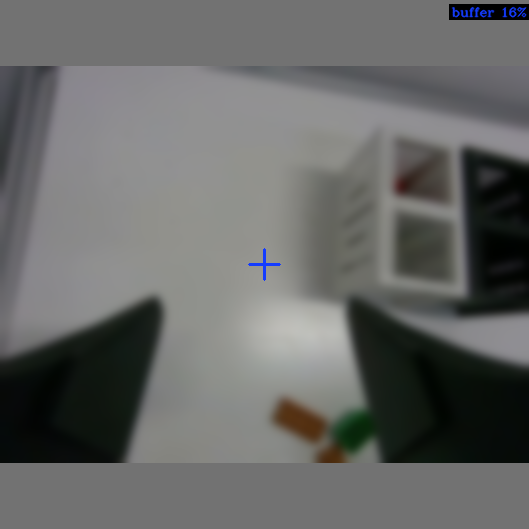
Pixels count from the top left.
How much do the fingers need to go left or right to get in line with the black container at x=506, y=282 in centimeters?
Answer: Right by 31.4 centimeters.
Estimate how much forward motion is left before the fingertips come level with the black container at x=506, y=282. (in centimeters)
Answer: Around 16.2 centimeters.
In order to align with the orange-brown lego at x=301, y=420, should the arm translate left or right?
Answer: Right.
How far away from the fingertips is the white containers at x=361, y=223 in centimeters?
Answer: Around 27.0 centimeters.
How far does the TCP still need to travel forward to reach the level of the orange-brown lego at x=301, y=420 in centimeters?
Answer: Around 2.6 centimeters.
